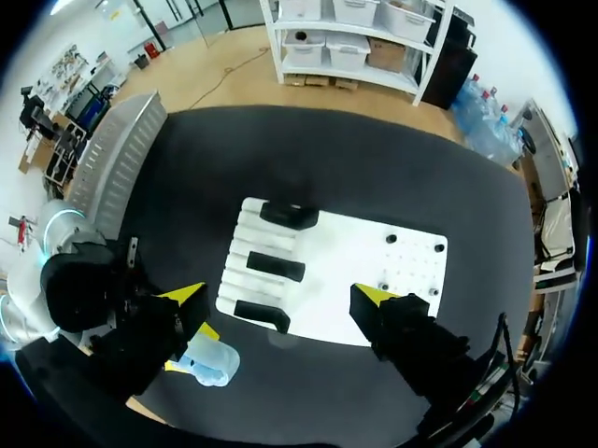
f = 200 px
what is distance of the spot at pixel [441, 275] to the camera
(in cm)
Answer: 20.0 cm
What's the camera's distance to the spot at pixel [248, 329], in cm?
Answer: 22.2 cm
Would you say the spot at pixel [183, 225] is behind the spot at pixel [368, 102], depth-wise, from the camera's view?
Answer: No
